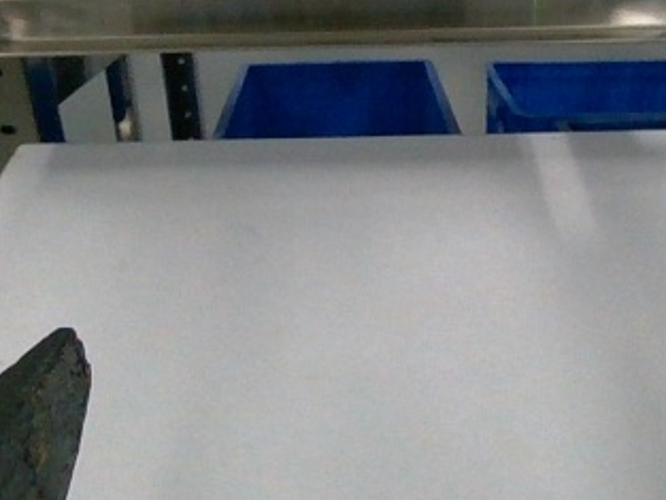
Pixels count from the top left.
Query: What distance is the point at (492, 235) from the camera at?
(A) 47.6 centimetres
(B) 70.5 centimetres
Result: (A)
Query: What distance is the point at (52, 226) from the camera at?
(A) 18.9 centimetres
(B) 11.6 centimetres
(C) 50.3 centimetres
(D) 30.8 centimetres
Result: (C)
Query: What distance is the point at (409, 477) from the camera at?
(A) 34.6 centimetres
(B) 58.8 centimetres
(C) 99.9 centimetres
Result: (A)
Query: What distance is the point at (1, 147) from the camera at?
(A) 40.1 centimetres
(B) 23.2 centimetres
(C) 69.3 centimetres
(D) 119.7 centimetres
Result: (C)
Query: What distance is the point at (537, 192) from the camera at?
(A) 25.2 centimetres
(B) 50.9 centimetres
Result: (B)
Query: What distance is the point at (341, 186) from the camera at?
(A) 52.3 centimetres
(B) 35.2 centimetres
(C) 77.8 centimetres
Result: (A)
